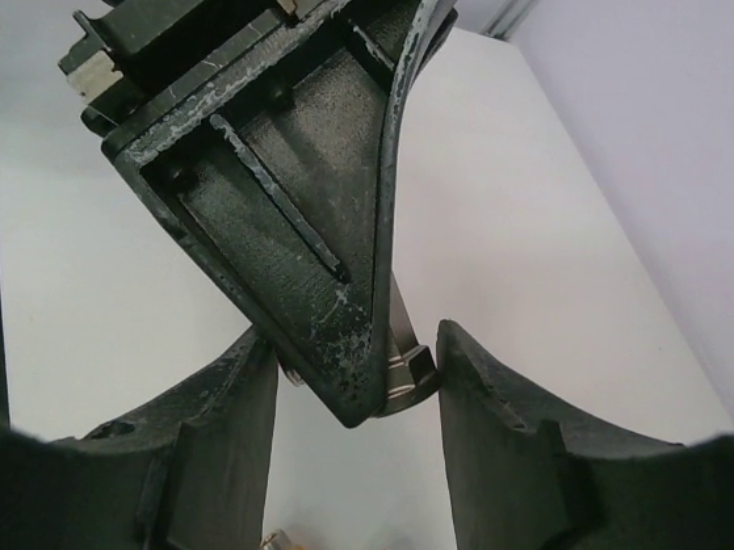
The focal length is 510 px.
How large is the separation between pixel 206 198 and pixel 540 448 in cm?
8.9

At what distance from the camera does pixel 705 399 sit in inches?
23.58

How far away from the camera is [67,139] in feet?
1.176

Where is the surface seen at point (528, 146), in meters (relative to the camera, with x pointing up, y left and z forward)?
(0.171, -0.215, 0.679)

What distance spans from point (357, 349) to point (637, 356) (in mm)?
547

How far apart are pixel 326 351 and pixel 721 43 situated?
0.705 m

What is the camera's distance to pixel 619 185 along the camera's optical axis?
0.708 meters

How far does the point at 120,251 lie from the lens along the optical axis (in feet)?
1.114

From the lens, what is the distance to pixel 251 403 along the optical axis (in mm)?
99

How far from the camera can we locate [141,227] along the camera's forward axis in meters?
0.354

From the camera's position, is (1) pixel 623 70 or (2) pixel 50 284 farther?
(1) pixel 623 70

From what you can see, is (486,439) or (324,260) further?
(324,260)

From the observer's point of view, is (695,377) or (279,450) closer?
(279,450)

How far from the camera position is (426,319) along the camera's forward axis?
1.452 feet

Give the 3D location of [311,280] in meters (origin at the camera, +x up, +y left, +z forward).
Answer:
(-0.001, 0.013, 0.122)

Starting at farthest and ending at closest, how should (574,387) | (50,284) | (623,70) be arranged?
(623,70) > (574,387) > (50,284)

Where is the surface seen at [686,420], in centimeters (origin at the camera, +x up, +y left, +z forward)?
(-16.0, -35.0, 55.9)

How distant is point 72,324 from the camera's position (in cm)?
30.4

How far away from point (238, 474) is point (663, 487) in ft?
0.223

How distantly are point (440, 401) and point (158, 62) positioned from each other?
0.345 ft

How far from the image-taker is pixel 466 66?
0.699m

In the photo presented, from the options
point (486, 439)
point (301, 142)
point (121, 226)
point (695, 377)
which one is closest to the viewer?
point (486, 439)

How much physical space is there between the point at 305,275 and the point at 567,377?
1.447 feet
